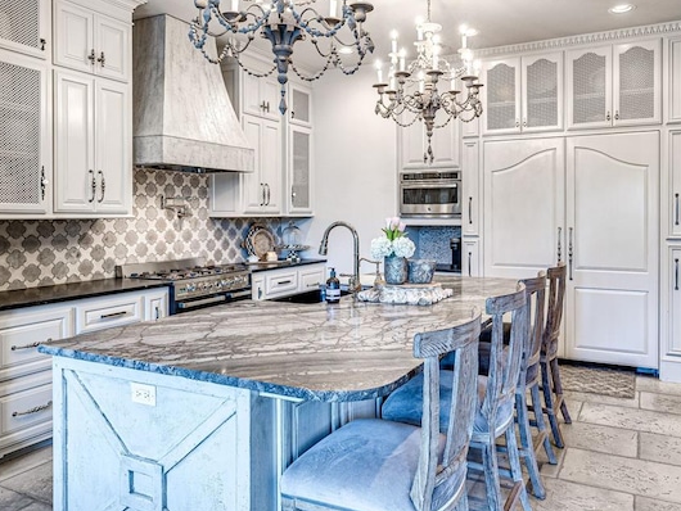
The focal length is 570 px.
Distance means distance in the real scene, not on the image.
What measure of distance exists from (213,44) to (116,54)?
2.87ft

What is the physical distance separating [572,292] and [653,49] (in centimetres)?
204

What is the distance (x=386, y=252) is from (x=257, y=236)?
290cm

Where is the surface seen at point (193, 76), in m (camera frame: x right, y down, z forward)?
(-1.10, -1.35, 4.26)

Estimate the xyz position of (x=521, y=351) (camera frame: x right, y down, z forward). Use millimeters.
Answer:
(717, 379, 2234)

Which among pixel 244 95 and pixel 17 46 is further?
pixel 244 95

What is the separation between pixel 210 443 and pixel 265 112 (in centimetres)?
401

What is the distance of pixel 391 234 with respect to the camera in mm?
2963

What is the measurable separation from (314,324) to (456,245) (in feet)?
11.1

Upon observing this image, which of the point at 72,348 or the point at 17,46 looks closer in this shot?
the point at 72,348

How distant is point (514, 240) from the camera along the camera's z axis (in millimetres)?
4945

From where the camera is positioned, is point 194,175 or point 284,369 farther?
point 194,175

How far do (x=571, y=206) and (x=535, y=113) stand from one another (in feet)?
2.81

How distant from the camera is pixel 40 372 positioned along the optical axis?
125 inches

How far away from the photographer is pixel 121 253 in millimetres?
4291

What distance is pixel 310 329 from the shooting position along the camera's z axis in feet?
7.08

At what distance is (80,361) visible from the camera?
75.6 inches

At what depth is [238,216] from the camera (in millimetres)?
5016

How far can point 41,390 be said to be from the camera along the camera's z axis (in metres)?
3.19

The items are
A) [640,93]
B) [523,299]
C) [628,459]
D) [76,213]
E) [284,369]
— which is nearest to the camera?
[284,369]

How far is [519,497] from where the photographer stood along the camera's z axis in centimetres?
243

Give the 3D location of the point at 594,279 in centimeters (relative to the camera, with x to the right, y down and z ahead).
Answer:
(212, 20, 466)

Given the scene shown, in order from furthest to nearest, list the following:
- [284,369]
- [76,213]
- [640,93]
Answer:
1. [640,93]
2. [76,213]
3. [284,369]
